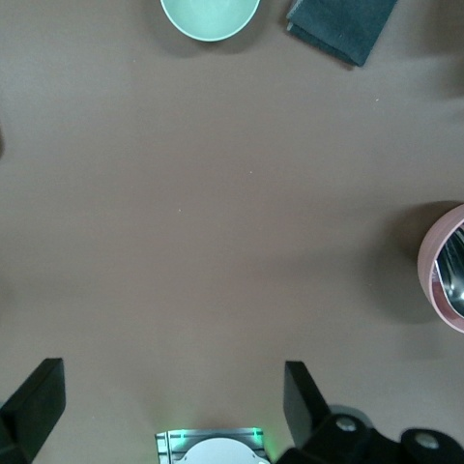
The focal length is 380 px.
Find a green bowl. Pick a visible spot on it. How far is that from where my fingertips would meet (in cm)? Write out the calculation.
Where the fingertips would meet: pixel (177, 369), depth ≈ 16.4 cm
Green bowl: pixel (205, 19), depth ≈ 46.6 cm
Ahead = object depth - fingertip depth = 46.6 - 16.4 = 30.2 cm
Right of the fingertips ≈ 1.4 cm
Down from the fingertips ≈ -32.8 cm
Distance = sqrt(ahead^2 + right^2 + down^2) = sqrt(30.2^2 + 1.4^2 + (-32.8)^2) = 44.6 cm
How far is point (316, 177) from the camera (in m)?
0.535
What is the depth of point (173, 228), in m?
0.561
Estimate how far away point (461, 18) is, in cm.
47.4
